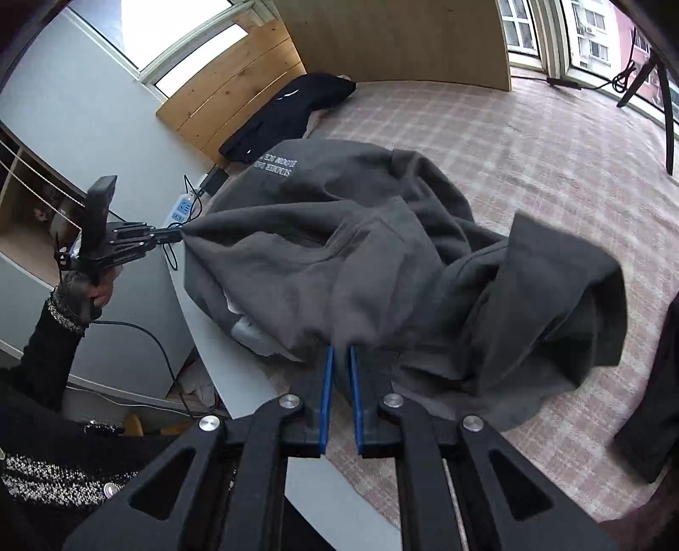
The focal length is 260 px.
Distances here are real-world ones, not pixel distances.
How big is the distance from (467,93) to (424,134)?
0.15 metres

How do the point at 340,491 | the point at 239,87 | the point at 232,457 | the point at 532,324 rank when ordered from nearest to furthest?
the point at 232,457 → the point at 532,324 → the point at 340,491 → the point at 239,87

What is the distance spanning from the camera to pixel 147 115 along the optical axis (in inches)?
16.65

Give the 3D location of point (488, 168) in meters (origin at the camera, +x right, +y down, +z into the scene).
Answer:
(0.170, -0.128, 0.245)

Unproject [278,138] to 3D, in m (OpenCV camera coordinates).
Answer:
(-0.122, -0.279, 0.450)

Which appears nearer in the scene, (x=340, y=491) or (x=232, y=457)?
(x=232, y=457)

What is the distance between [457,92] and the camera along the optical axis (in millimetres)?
330

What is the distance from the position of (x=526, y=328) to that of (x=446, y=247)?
10.4 centimetres

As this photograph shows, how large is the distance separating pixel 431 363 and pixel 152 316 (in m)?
0.84

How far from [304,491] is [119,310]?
2.468 feet

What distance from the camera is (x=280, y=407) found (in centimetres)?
7.2

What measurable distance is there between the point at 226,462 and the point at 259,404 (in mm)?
223

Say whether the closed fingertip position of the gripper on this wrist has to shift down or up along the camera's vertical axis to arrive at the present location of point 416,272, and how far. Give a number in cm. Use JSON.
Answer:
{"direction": "up", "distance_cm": 4.1}

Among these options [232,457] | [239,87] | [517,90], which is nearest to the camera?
[232,457]

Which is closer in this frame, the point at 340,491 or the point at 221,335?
the point at 340,491

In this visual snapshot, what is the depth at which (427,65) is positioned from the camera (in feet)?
1.13

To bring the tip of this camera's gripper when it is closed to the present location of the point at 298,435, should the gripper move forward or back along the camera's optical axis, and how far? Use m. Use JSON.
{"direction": "back", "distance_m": 0.063}

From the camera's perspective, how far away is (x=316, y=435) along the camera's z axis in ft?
0.22

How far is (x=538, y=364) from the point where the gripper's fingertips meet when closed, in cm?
13.9

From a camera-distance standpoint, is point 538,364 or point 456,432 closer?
point 456,432

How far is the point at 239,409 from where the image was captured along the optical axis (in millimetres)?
271

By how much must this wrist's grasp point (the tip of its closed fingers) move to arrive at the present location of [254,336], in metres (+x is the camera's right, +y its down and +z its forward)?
(-0.072, 0.010, 0.076)

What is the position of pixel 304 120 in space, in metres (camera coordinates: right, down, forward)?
(-0.073, -0.324, 0.453)

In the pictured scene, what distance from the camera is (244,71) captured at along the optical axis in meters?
0.51

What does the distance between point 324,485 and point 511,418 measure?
0.17m

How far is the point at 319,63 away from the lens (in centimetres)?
50.9

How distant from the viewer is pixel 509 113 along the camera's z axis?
26.3cm
